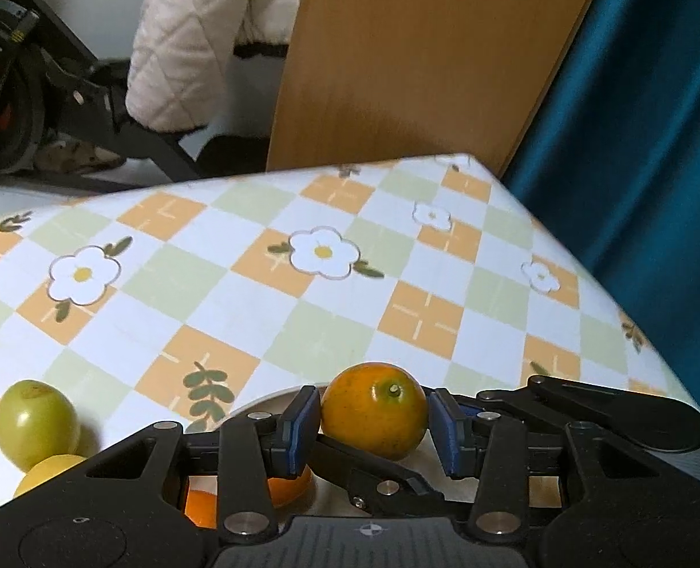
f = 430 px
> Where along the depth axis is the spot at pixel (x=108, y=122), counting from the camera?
Around 77 cm.
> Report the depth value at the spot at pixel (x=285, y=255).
Somewhere near 31 cm.
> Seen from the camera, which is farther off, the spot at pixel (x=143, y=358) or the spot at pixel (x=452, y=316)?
The spot at pixel (x=452, y=316), I'd say.
